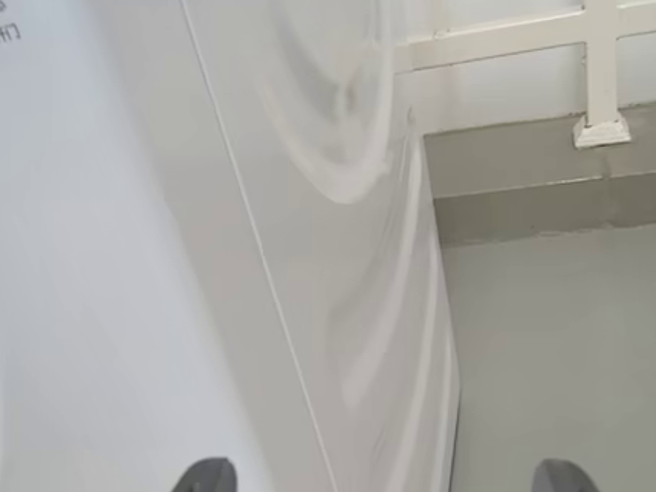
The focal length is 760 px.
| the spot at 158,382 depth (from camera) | 22.4 centimeters |
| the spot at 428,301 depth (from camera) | 52.8 centimeters |
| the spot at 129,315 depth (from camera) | 21.2 centimeters |
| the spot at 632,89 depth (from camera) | 100.3 centimeters |
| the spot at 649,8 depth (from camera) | 87.2 centimeters |
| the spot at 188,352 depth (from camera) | 21.5 centimeters |
